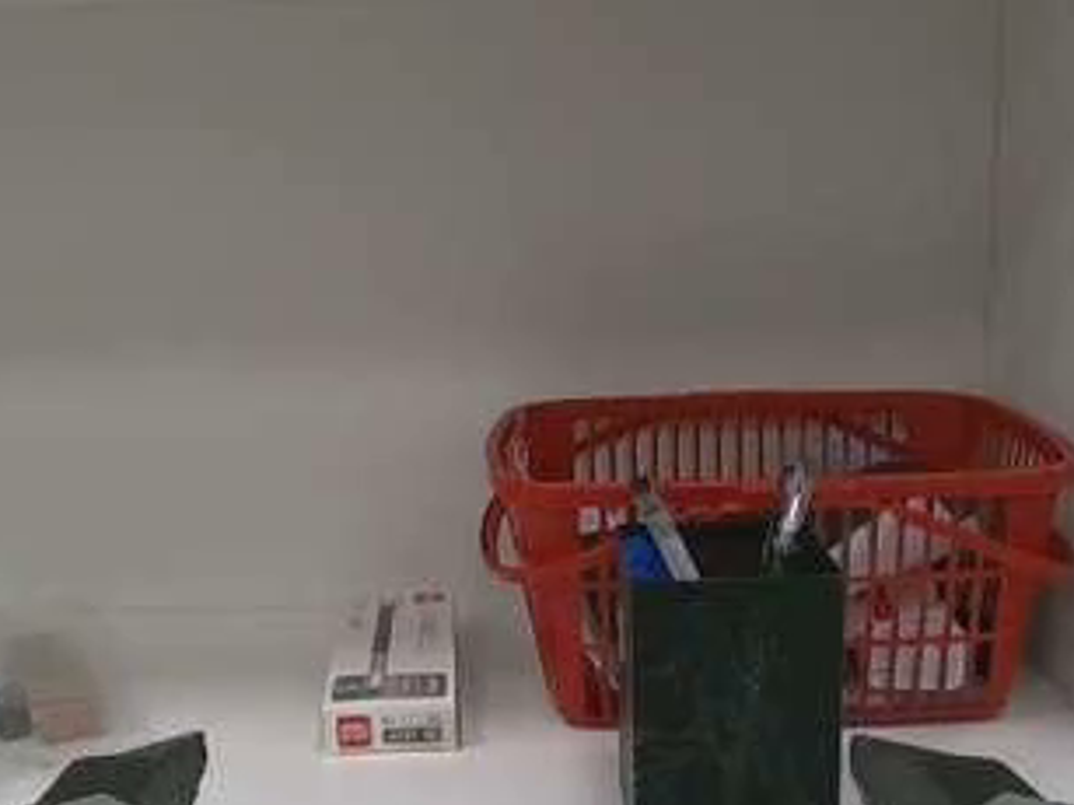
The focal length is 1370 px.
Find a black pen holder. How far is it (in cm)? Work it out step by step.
Location: (729, 698)
Edge pixels: (624, 719), (841, 719)
Size in the image = 841 − 624 = 217 px
True size ≈ 7.4 cm
Depth = focal length × true size / size in the image = 1370 × 7.4 / 217 = 46.7 cm
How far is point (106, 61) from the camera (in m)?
0.70
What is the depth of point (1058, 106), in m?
0.60
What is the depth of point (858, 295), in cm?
71.0
